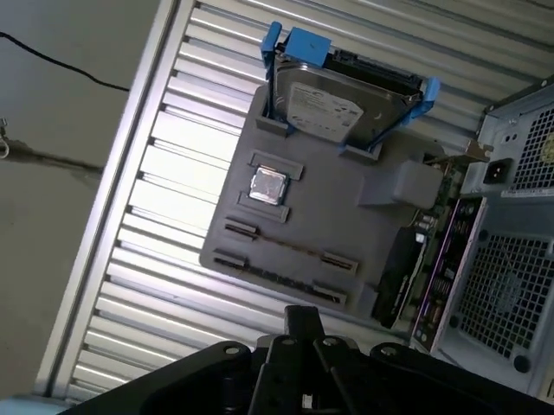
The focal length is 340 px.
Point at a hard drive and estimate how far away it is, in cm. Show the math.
Location: (347, 101)
Endpoints: (274, 74), (401, 118)
Span in pixels = sqrt((401 - 274)^2 + (118 - 74)^2) = 134 px
Real span: about 9.8 cm
Depth = focal length * real span / span in pixels = 340 * 9.8 / 134 = 24.9 cm
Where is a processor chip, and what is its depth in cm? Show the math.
Location: (268, 185)
Endpoints: (251, 180), (284, 190)
Span in pixels = sqrt((284 - 251)^2 + (190 - 180)^2) = 34 px
Real span: about 3.6 cm
Depth = focal length * real span / span in pixels = 340 * 3.6 / 34 = 36.0 cm
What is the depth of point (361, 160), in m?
0.35
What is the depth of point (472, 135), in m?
0.38
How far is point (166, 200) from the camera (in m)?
0.37
